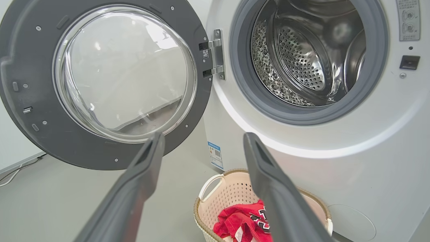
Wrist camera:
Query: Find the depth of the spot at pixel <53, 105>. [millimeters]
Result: 360 mm
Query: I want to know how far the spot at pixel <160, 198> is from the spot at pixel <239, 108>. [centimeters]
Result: 47.1 cm
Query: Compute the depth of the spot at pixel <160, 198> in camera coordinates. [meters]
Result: 0.763 m
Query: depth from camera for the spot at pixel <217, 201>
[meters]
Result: 0.609 m
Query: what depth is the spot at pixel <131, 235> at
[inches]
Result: 2.6 in
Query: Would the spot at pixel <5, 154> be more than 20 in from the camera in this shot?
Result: yes
